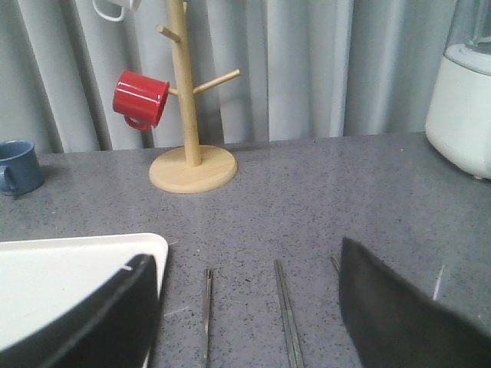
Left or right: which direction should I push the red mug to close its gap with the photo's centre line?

right

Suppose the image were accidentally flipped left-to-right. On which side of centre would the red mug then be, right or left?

right

